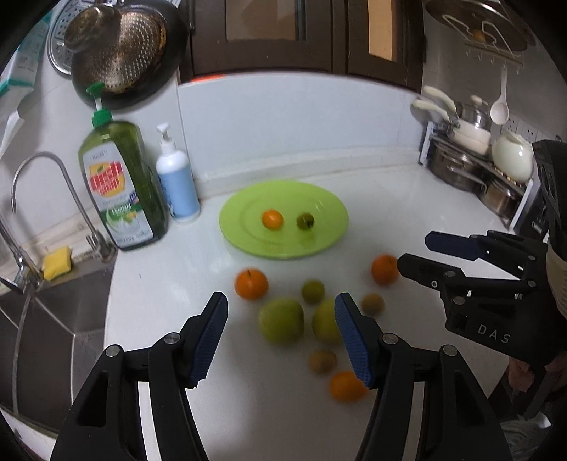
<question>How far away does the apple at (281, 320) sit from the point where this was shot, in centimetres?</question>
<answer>Roughly 19.8 centimetres</answer>
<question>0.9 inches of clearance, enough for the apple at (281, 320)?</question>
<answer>No</answer>
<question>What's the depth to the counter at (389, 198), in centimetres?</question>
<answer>Roughly 44.7 centimetres</answer>
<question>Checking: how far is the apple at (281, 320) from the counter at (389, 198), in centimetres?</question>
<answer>Roughly 39.2 centimetres</answer>
